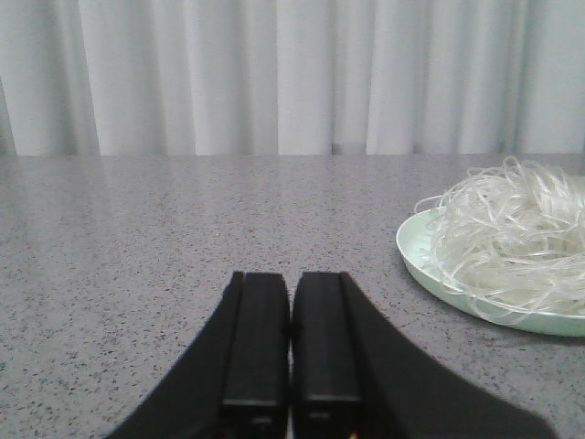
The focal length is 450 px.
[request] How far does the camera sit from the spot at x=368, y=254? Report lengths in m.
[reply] 0.372 m
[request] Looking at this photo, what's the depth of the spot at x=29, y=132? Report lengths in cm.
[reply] 75.3 cm
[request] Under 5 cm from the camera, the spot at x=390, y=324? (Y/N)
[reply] N
